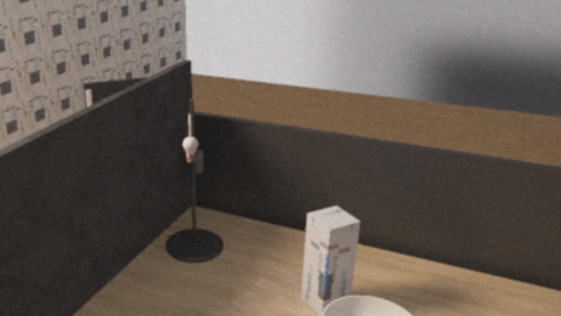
Operator: Identify the one closer to the camera: the spot at (320, 256) or the spot at (361, 244).
Robot: The closer one is the spot at (320, 256).
Operator: Could you estimate how far the spot at (332, 272) is from the camera?
Robot: Depth: 1.17 m.
Operator: The spot at (332, 227) vs the spot at (209, 237): is the first one nearer the camera? (Y/N)
Robot: Y.
Operator: What's the depth of the spot at (185, 300) in this frame?
Robot: I'd estimate 1.21 m.
Operator: If you stretched a string from the spot at (320, 256) straight to the spot at (185, 300), how long would it be?
Robot: About 0.30 m, straight-line.
Operator: The spot at (219, 273) — depth?
Robot: It's about 1.31 m away.
Operator: Using depth, how far is the spot at (219, 273) from the spot at (332, 227)?
Robot: I'd say 0.32 m.
Operator: What's the distance between the spot at (361, 244) and the spot at (332, 272)?
Robot: About 0.34 m apart.
